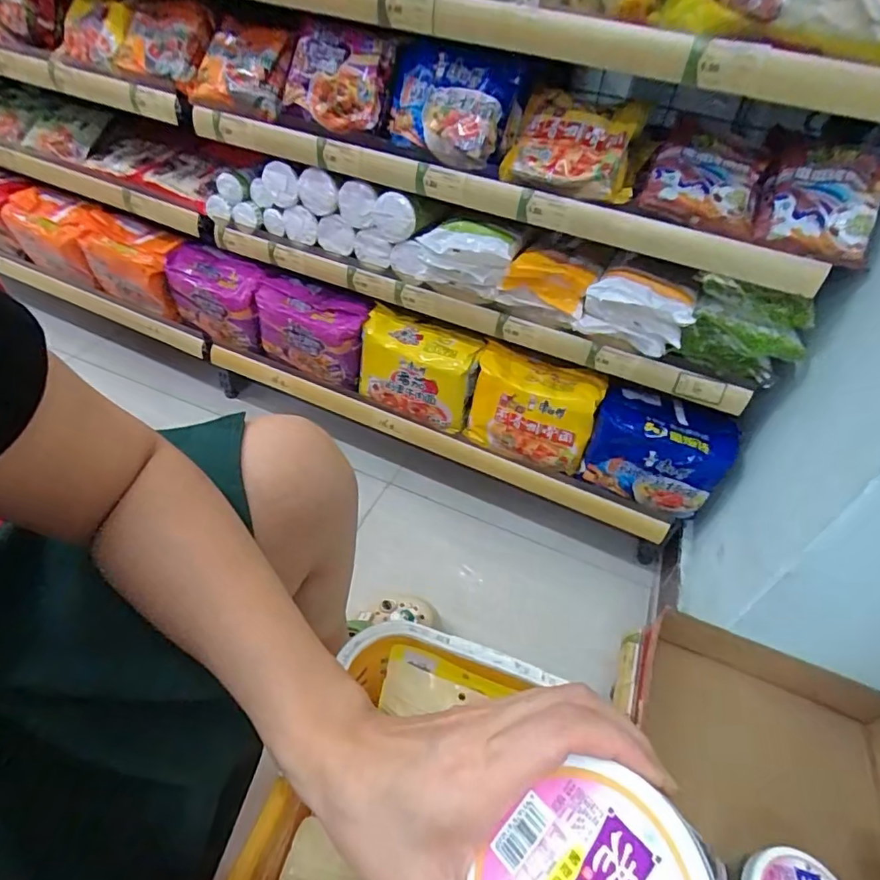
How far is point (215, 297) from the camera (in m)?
0.930
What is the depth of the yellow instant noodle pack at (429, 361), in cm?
88.7
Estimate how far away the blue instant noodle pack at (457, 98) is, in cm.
66.7
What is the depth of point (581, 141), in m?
0.618
